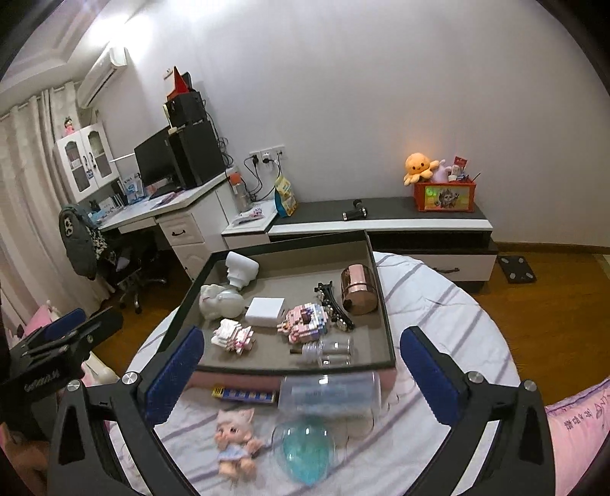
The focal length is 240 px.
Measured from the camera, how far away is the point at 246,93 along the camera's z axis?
112.3cm

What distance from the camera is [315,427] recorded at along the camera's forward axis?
0.194m

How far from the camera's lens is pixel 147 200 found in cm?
155.2

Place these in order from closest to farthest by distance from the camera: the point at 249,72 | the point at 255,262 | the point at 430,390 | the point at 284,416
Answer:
the point at 430,390, the point at 284,416, the point at 255,262, the point at 249,72

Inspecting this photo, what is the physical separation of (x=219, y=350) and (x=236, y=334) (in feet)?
0.143

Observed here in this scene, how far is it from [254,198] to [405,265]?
1370 mm

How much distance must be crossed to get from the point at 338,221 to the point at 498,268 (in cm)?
109.9

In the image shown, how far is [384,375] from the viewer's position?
0.189 meters

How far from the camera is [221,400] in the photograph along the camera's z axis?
9.35 inches

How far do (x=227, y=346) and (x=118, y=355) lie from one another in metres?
1.692

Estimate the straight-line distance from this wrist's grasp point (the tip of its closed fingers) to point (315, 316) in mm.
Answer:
160

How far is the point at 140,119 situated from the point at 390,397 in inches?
90.53

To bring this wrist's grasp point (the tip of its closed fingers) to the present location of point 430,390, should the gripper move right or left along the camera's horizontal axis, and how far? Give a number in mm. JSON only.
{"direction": "right", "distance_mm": 50}

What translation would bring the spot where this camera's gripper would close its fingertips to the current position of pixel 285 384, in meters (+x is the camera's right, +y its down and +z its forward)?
(-0.015, 0.073, 0.061)

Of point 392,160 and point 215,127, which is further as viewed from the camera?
point 215,127

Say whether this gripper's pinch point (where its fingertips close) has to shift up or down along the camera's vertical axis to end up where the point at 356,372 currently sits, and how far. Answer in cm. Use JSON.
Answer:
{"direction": "down", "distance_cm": 5.8}

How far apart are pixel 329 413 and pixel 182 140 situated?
4.536 ft

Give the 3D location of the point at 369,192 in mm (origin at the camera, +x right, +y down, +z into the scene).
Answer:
(411, -414, 1325)

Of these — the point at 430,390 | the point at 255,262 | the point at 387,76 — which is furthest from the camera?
the point at 387,76

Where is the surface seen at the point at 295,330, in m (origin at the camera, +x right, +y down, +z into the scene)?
(-0.006, 0.082, 0.273)

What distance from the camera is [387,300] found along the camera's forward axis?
30.7 centimetres

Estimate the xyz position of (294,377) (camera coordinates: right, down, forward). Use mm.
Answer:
(-5, 103, 193)

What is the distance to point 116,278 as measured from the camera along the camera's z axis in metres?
1.466

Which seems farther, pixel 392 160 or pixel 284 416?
pixel 392 160

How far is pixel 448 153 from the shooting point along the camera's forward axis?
3.363 ft

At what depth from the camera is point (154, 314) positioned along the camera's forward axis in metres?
1.545

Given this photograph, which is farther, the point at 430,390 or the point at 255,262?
the point at 255,262
